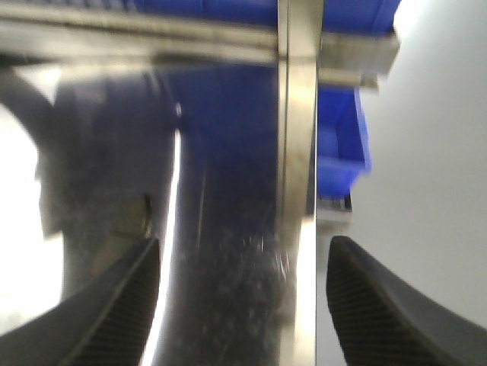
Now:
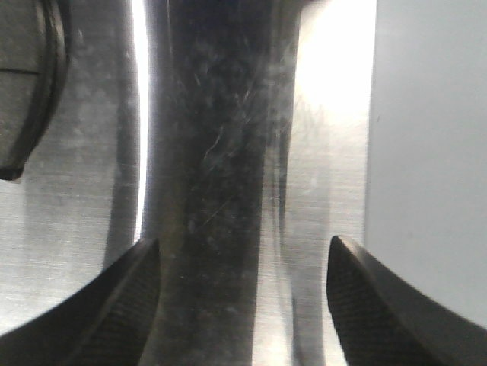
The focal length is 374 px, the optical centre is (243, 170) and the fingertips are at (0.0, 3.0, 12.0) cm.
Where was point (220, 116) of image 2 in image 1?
[230, 265]
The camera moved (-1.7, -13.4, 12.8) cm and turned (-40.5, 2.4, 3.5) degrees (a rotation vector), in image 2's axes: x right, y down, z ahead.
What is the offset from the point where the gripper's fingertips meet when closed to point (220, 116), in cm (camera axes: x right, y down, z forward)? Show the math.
Same point in image 1: (230, 265)
Lens distortion: small
Without the rotation = (230, 265) rotated by (40.5, -2.4, -3.5) degrees = (209, -13)
Parallax in y = -13 - 116 = -129 px
Pixels from centre = -13 - 170 = -183 px
Depth = (focal length * move down - pixels from centre * move ahead) / parallax = (374 * (-13.4) - (-183) * 12.8) / (-129) = (-5011.6 - (-2342.4)) / (-129) = -2669.2 / (-129) = 20.7 cm
Right of the camera = (x - centre x) * depth / focal length = (220 - 243) * 20.7 / 374 = -1.3 cm
Down from the camera = (y - centre y) * depth / focal length = (116 - 170) * 20.7 / 374 = -3.0 cm
Offset = (right, down, depth) - fingertips = (-1.3, -3.0, 20.7) - (0.0, 3.0, 12.0) = (-1.3, -6.0, 8.7) cm
Would the fingertips close on that exact spot? no
